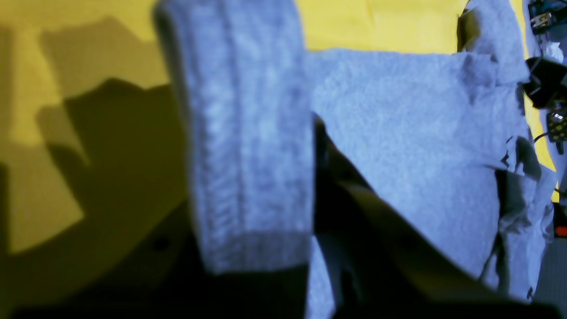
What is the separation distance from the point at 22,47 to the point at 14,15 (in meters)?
0.011

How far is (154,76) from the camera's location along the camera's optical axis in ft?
0.399

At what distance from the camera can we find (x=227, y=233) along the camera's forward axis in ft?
0.217

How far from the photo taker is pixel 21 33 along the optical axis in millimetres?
96

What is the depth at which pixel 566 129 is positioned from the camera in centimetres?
81.4

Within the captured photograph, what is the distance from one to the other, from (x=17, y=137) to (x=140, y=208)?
0.155 ft

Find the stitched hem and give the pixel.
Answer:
[240, 119]

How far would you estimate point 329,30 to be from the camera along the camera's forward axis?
19.2cm

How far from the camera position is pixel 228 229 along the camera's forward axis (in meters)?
0.066

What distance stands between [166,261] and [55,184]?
70mm

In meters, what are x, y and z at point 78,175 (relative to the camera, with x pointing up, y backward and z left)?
(-0.006, -0.105, 0.076)

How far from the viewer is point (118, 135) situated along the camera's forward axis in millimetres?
113

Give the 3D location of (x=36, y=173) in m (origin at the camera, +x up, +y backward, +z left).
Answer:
(-0.005, -0.098, 0.086)

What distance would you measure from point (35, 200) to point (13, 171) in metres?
0.012

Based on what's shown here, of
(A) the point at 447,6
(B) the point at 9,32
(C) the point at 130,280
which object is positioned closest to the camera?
(C) the point at 130,280

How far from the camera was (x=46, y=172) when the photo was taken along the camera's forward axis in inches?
3.94

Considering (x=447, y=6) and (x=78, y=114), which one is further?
(x=447, y=6)
